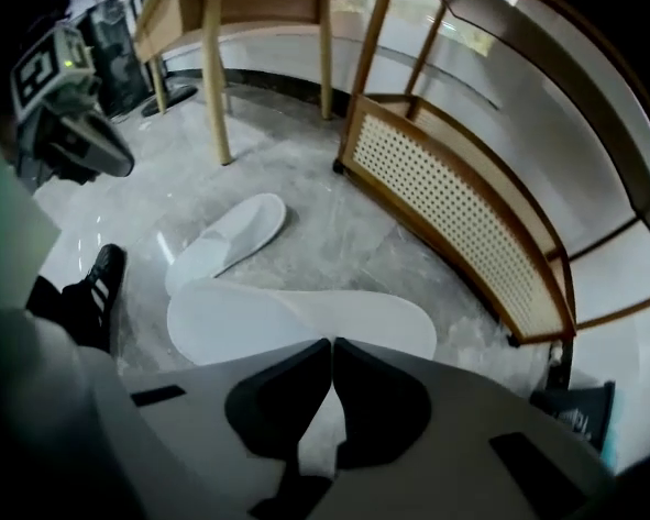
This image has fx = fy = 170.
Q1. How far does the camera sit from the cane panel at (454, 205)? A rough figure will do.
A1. about 23 centimeters

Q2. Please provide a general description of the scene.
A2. The photo shows an indoor area with a glossy grey floor, seen through a wide-angle lens above a black-tipped gripper. White slippers lie on the floor near the gripper, and a person's foot is visible at the left. Wooden furniture, including a piece with woven panels, stands in the background.

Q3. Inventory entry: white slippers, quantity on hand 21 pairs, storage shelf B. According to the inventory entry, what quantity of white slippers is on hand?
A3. The quantity on hand is 21 pairs.

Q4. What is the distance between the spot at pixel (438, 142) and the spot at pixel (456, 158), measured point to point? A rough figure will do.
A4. about 4 centimeters

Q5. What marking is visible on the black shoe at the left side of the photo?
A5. White stripes

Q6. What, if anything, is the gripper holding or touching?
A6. It appears to be touching a white slipper

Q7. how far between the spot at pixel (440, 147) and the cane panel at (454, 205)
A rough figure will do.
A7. about 10 centimeters

